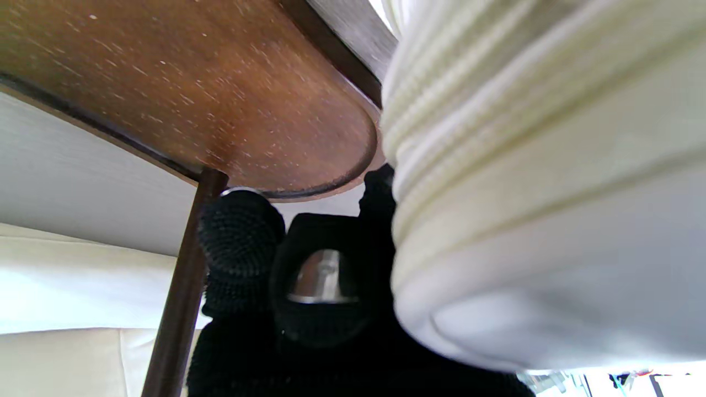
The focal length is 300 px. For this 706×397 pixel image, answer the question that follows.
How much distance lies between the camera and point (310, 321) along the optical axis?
0.065 meters

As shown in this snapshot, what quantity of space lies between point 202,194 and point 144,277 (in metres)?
0.192

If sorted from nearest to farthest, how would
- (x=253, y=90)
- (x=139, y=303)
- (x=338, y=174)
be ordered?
(x=253, y=90) < (x=338, y=174) < (x=139, y=303)

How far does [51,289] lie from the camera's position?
0.774 ft

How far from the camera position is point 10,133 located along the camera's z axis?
14.0 cm

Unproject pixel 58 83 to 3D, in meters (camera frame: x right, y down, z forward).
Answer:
(-0.113, -0.042, 0.111)

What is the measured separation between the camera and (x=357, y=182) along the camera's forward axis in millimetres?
181

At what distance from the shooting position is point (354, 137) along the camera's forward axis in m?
0.147

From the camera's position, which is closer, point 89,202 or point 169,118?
point 169,118

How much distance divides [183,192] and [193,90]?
3.87 inches

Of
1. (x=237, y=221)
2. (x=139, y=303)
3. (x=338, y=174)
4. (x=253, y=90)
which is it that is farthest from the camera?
(x=139, y=303)

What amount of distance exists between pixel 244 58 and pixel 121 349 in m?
0.292

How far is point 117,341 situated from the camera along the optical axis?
0.854ft

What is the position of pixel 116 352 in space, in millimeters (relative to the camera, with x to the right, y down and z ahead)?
(-211, 135, 257)

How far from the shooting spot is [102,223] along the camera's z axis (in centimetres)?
23.2

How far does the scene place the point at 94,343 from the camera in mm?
248

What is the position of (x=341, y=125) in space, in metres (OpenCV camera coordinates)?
(-0.009, -0.032, 0.139)

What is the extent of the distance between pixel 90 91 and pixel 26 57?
0.75 inches

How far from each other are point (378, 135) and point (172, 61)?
0.087 metres

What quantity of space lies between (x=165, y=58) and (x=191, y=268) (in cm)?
9.4

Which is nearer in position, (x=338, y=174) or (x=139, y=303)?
(x=338, y=174)

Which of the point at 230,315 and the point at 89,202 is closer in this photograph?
the point at 230,315

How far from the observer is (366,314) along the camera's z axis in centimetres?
6.5
